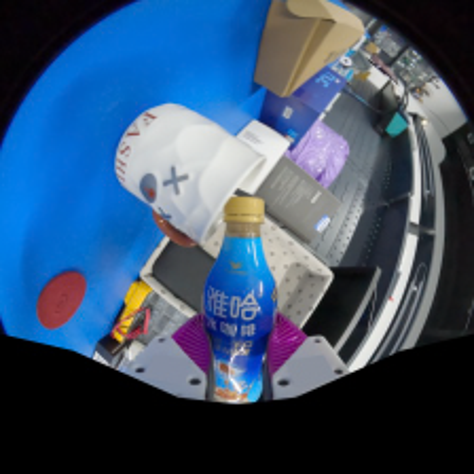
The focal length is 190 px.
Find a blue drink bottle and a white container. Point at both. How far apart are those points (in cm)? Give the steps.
Blue drink bottle: at (238, 307), depth ~ 9.9 cm
White container: at (195, 166), depth ~ 9.6 cm
Difference in the image plane ~ 8.3 cm
Depth difference = 9.9 - 9.6 = 0.3 cm
Total distance = sqrt(difference in the image plane**2 + depth difference**2) = sqrt(8.3**2 + 0.3**2) = 8.3 cm
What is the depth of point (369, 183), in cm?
75.5
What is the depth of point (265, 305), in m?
0.103
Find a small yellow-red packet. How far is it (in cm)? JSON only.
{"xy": [134, 310], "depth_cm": 31.0}
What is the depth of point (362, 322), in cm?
42.2
